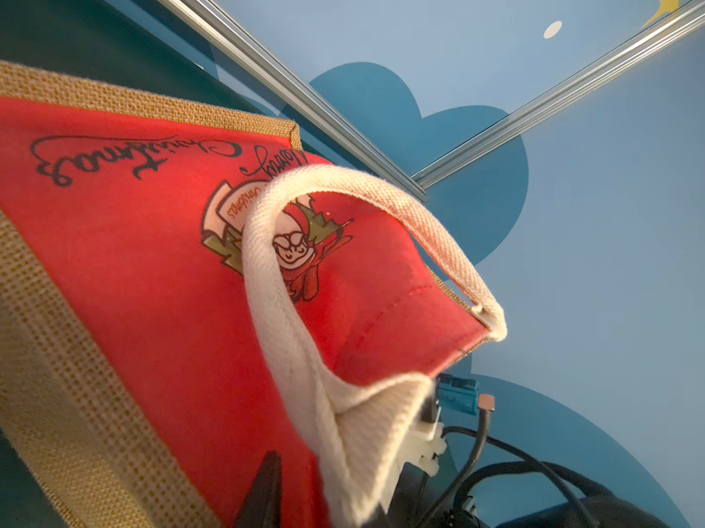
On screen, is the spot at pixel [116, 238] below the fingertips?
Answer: No.
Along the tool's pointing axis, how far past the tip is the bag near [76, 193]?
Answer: 6.0cm.
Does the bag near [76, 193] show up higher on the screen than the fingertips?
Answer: Yes.
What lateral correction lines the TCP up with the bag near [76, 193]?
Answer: Left by 9.7cm.
